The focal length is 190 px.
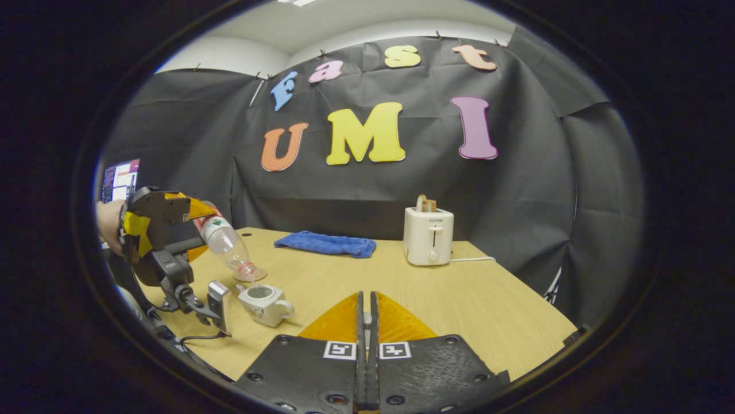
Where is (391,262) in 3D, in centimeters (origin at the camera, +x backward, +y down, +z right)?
(-51.2, 16.6, 6.5)

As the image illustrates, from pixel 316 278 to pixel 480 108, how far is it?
845mm

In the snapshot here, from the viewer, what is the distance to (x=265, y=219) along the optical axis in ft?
3.093

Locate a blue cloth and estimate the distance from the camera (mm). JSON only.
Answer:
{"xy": [327, 243], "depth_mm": 636}

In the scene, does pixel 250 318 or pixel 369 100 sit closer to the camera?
pixel 250 318

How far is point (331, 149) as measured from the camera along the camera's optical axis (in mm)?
793

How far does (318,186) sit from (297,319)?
0.683 m

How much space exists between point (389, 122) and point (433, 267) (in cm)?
63.9

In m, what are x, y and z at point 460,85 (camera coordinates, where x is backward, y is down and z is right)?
(-0.527, -0.614, 0.392)

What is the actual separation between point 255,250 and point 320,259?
0.860 ft

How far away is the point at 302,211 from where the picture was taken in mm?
846

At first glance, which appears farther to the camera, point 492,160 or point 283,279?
point 492,160

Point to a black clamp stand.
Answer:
(198, 299)

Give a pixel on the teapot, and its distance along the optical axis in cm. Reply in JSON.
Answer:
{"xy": [264, 303], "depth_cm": 18.8}

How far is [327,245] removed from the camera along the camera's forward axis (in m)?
0.621

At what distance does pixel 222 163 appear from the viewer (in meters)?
0.896

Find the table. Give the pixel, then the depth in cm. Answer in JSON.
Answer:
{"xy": [488, 299], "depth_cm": 25.8}

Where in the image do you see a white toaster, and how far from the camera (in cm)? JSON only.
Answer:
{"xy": [428, 236], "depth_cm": 45.4}

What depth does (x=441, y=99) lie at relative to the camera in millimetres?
576

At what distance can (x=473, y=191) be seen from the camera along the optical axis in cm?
58.6

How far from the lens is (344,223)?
0.784 meters

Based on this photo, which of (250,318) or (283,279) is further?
(283,279)
